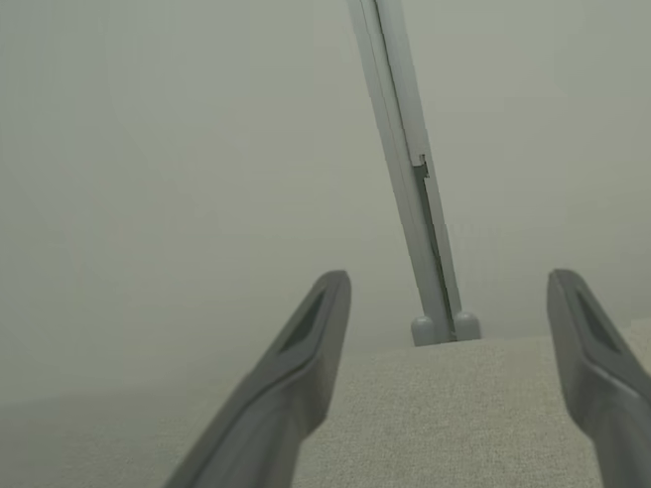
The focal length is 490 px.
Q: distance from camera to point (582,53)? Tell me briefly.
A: From the viewpoint of this photo, point (582,53) is 58.2 centimetres away.
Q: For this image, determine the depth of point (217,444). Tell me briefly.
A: Relative to the camera, point (217,444) sits at a depth of 7.3 centimetres.
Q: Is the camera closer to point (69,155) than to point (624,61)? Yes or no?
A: No.
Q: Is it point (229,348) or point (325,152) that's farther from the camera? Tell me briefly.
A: Comparing point (325,152) and point (229,348), the more distant object is point (229,348).
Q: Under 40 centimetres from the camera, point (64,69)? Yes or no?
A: No.
